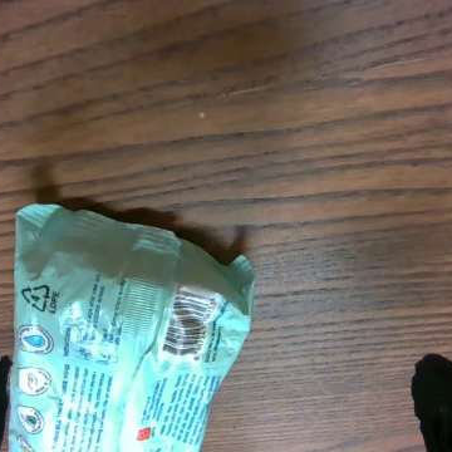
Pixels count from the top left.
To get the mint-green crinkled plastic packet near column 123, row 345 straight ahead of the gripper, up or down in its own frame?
You'd move down.
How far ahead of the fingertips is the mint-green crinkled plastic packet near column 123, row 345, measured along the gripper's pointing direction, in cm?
Around 3.3 cm to go.
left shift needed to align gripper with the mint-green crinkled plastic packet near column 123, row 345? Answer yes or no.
yes
